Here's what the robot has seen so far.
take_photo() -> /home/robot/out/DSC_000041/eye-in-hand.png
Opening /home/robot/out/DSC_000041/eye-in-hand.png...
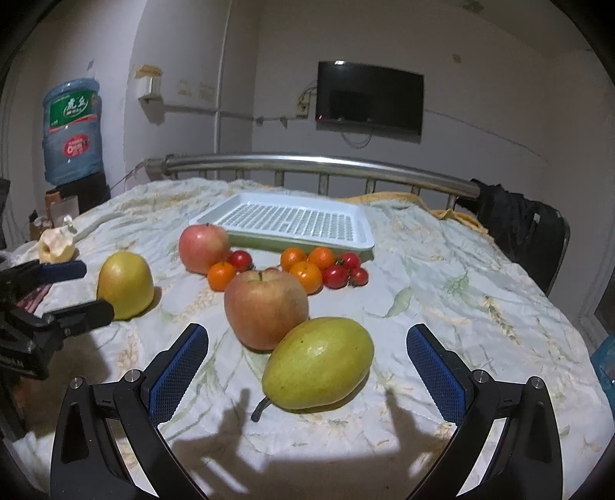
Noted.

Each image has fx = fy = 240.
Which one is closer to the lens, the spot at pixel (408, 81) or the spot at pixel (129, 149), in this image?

the spot at pixel (129, 149)

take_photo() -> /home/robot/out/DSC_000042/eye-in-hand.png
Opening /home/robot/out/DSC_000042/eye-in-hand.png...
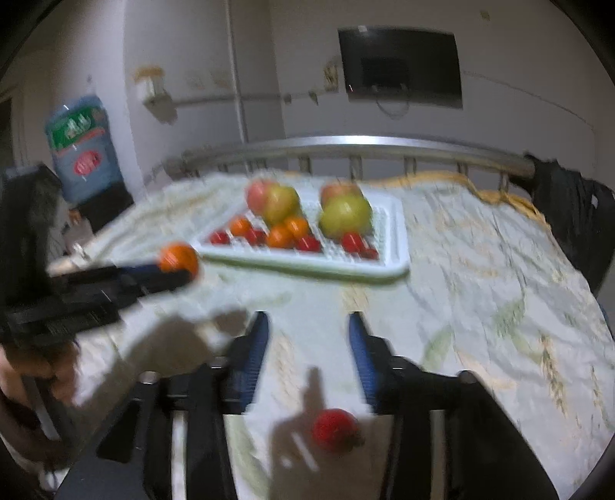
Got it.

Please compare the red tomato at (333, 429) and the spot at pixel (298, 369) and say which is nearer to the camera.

the red tomato at (333, 429)

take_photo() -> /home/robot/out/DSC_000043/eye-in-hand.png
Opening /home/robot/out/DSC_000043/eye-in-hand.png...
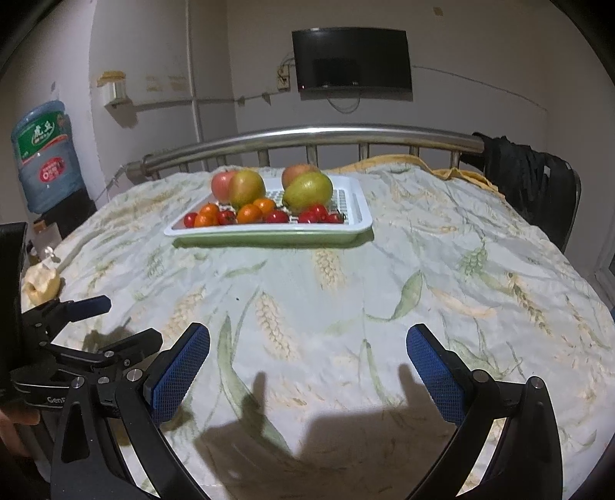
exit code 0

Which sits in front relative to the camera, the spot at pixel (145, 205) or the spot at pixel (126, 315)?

the spot at pixel (126, 315)

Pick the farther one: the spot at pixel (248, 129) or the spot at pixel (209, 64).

the spot at pixel (248, 129)

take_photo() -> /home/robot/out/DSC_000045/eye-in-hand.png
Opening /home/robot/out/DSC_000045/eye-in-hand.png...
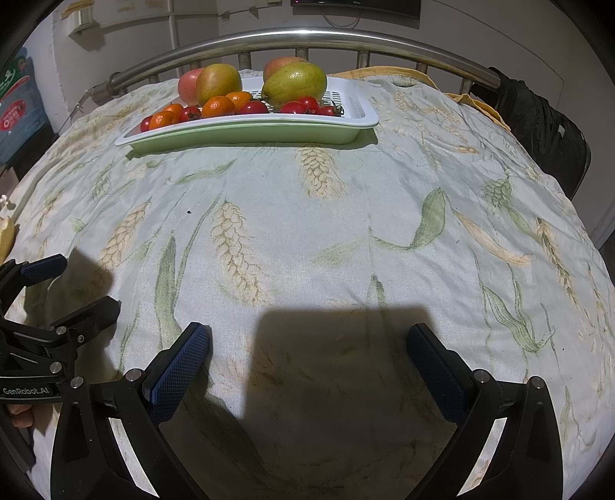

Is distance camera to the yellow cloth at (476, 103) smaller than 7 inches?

no

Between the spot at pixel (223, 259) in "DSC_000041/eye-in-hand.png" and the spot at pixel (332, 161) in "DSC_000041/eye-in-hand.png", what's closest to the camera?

the spot at pixel (223, 259) in "DSC_000041/eye-in-hand.png"

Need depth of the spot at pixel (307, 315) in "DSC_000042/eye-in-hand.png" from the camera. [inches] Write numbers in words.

ten inches

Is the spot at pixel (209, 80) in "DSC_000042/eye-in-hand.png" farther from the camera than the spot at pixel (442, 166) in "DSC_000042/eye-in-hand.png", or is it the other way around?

the spot at pixel (209, 80) in "DSC_000042/eye-in-hand.png"

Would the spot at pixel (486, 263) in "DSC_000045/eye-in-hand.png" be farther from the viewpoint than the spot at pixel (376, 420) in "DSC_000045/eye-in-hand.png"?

yes

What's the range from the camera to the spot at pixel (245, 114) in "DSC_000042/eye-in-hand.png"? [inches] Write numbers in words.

forty-five inches

